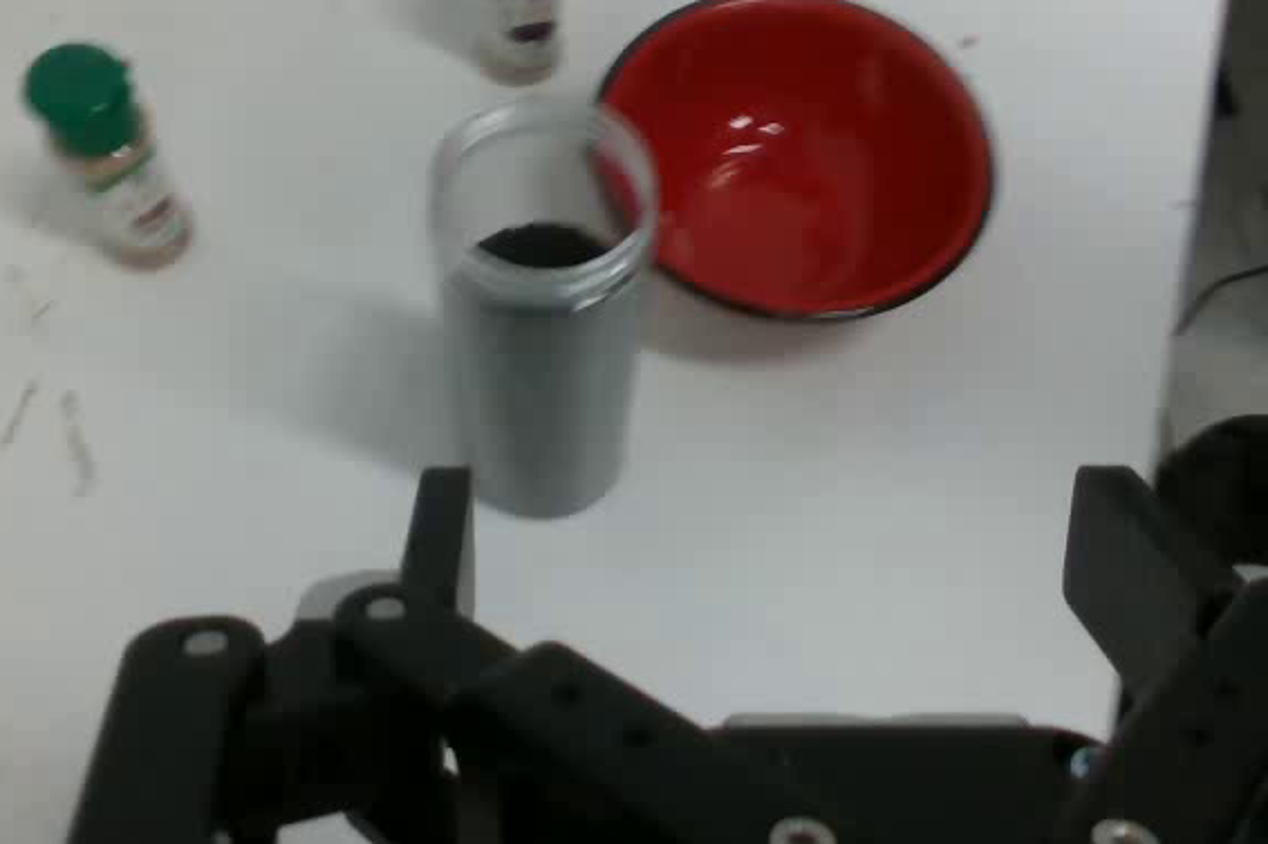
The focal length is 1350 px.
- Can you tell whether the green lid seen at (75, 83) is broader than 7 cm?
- no
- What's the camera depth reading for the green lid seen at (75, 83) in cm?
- 47.1 cm
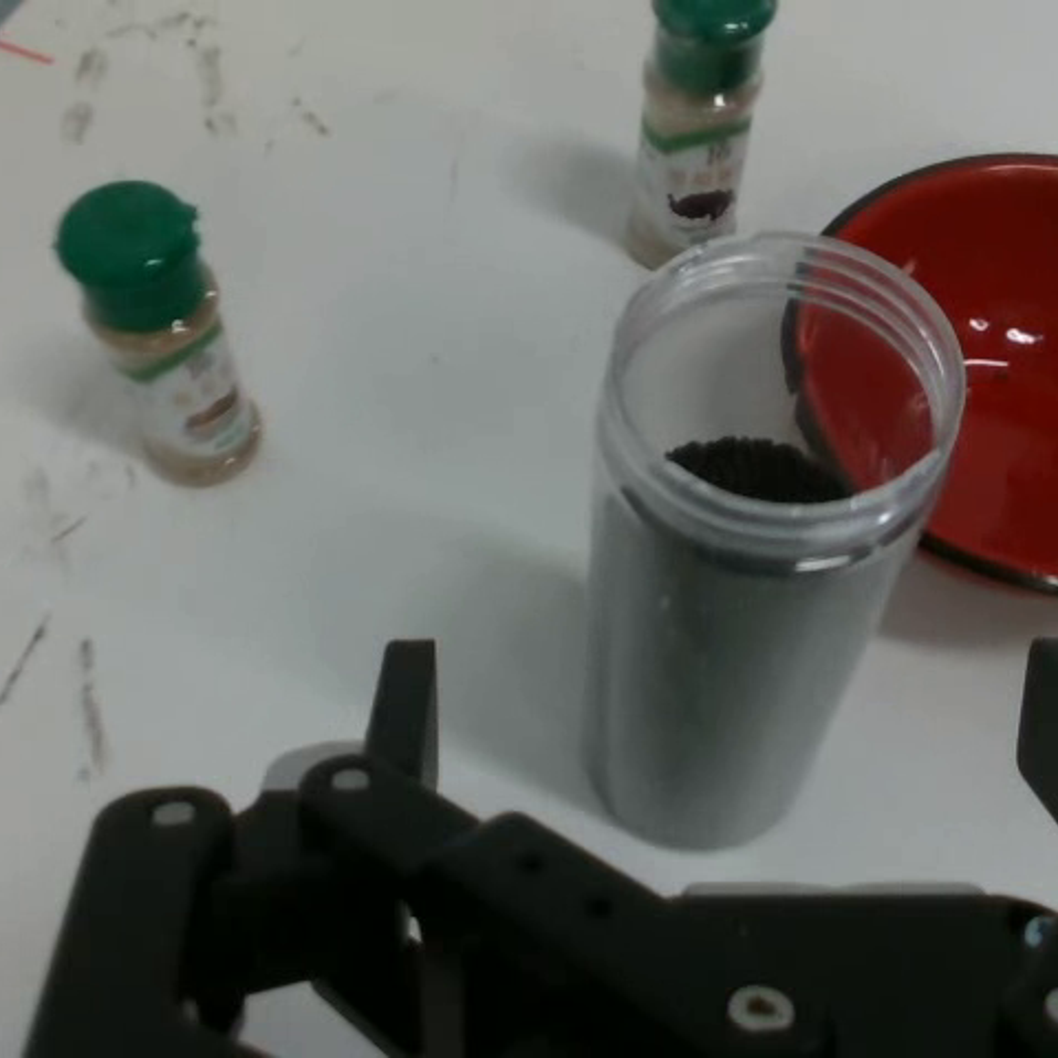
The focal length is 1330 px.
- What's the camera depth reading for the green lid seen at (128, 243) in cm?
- 35.2 cm
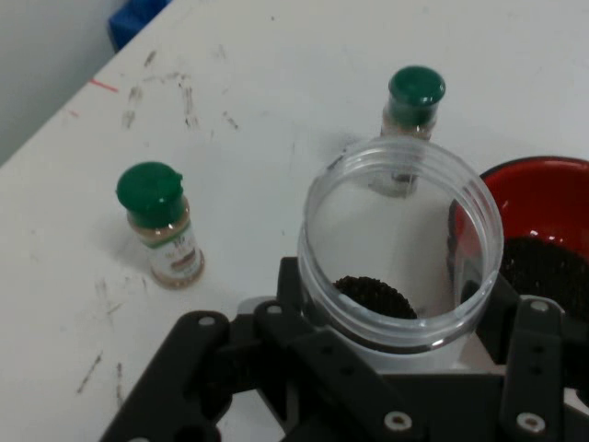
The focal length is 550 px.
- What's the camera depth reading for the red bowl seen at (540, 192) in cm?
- 38.9 cm
